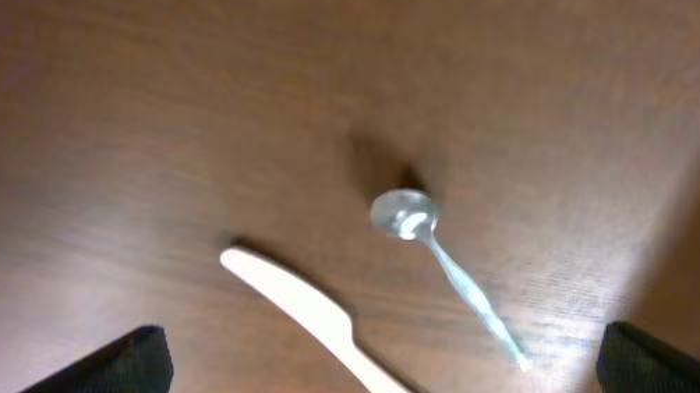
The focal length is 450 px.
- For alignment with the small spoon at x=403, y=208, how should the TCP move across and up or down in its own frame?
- 0.3 inches right, 1.1 inches down
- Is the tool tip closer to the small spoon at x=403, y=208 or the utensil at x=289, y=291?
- the small spoon
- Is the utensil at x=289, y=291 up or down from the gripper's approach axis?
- down
